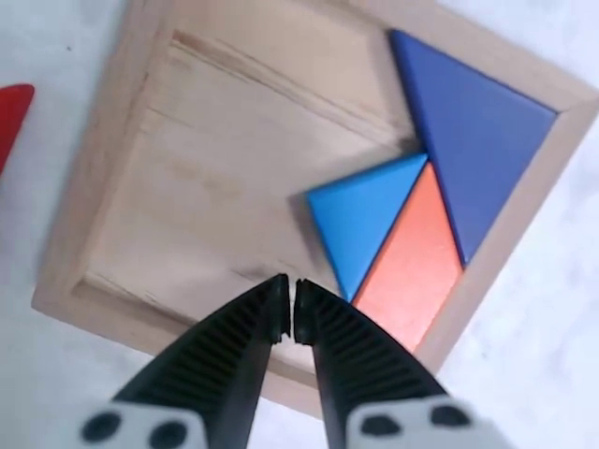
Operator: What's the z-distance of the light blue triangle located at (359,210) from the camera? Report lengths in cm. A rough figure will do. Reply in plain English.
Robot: The camera sees the light blue triangle located at (359,210) at a depth of 11 cm.
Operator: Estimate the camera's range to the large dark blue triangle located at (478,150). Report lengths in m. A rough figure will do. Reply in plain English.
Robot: The depth of the large dark blue triangle located at (478,150) is 0.11 m.
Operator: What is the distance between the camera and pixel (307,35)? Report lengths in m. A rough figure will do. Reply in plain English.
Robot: In this image, the depth of pixel (307,35) is roughly 0.11 m.
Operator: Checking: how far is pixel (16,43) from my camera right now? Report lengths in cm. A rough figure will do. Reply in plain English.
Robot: The range from the camera to pixel (16,43) is 11 cm.
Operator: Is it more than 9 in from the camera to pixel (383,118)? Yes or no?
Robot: No
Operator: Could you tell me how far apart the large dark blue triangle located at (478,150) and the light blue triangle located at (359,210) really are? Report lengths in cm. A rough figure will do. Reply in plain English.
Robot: The segment joining the large dark blue triangle located at (478,150) and the light blue triangle located at (359,210) has a length of 3 cm.
